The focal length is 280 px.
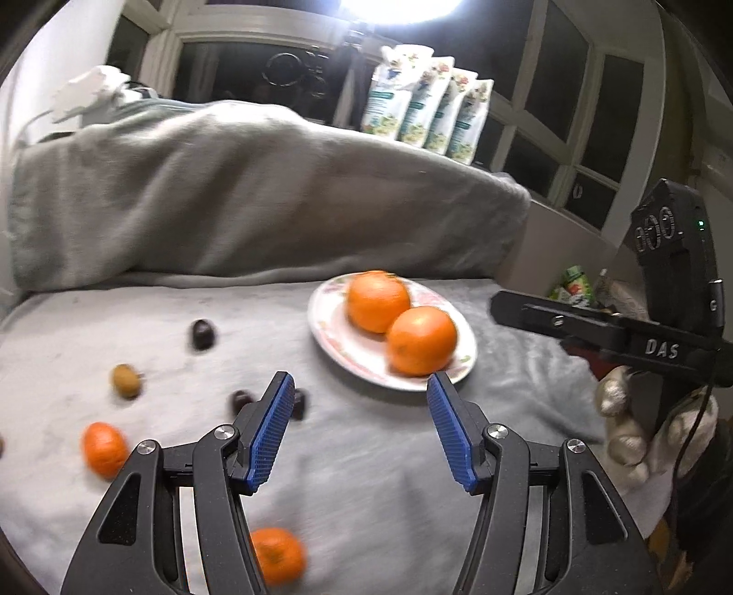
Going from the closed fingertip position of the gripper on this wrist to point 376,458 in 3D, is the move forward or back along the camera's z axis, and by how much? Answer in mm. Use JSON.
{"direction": "forward", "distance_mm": 59}

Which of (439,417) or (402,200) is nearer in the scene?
(439,417)

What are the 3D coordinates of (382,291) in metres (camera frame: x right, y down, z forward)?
(0.021, -0.012, 0.280)

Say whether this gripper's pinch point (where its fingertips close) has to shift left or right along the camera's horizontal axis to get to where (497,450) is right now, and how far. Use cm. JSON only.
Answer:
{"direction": "right", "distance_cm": 4.0}

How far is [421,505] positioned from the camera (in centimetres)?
16.1

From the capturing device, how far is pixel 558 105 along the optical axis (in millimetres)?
1110

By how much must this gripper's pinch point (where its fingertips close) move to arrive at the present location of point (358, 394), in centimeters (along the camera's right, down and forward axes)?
(-0.2, 4.5, 10.8)

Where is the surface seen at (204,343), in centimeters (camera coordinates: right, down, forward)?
(-14.5, 3.7, 22.9)

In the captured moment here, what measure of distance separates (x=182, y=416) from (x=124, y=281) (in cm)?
21.0

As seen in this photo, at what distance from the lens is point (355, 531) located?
0.138 meters

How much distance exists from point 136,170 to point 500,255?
22.83 inches

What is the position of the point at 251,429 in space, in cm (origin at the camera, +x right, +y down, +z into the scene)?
(-3.5, 4.0, 7.9)

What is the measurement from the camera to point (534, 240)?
532 millimetres

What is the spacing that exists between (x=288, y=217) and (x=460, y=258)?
29.8 cm

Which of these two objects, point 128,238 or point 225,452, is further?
point 128,238

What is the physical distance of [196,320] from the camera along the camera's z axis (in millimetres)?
257

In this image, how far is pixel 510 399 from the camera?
26.3 centimetres

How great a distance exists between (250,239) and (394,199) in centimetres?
18.8

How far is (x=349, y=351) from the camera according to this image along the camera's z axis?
26.6 centimetres

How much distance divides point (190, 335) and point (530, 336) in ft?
1.479

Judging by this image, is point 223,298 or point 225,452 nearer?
point 225,452

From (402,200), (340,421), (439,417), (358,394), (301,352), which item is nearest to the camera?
(439,417)

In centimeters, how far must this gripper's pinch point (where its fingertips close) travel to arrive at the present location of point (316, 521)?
10.9

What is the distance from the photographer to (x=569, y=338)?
0.104 meters

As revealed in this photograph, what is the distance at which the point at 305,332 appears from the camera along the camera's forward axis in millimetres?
286

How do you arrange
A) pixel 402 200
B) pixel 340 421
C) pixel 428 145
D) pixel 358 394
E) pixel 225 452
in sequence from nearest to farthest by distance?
1. pixel 225 452
2. pixel 340 421
3. pixel 358 394
4. pixel 402 200
5. pixel 428 145

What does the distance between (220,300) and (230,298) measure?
0.012 metres
